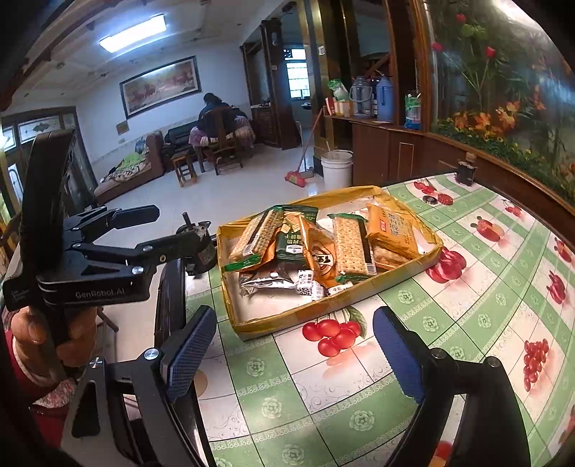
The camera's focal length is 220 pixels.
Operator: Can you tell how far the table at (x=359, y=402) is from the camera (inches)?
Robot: 6.3 in
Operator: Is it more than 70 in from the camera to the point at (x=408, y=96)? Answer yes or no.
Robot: no
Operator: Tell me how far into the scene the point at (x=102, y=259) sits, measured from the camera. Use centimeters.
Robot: 10.0 cm
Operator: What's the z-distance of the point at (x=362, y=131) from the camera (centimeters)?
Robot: 146.3 cm
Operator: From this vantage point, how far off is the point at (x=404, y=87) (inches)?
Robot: 43.2 in
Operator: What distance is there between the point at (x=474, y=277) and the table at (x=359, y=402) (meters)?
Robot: 0.239 m
